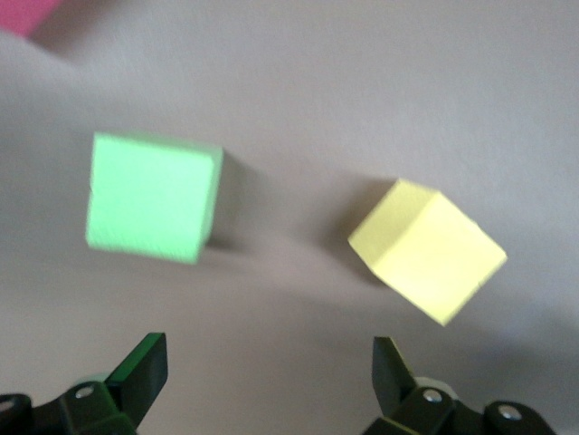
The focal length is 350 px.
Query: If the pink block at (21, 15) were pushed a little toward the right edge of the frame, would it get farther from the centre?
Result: no
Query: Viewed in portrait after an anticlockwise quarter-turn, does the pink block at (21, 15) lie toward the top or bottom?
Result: bottom
